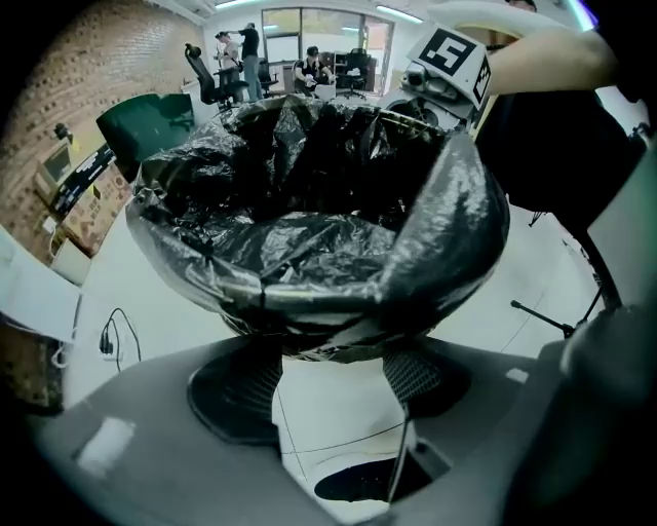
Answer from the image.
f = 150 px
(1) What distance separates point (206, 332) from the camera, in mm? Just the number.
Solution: 274
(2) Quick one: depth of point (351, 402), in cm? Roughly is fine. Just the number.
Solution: 23
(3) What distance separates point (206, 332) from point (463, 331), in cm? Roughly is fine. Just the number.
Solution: 61
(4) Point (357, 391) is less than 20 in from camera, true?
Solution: yes
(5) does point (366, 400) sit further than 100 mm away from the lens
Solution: yes
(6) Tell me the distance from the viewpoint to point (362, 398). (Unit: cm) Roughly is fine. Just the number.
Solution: 23
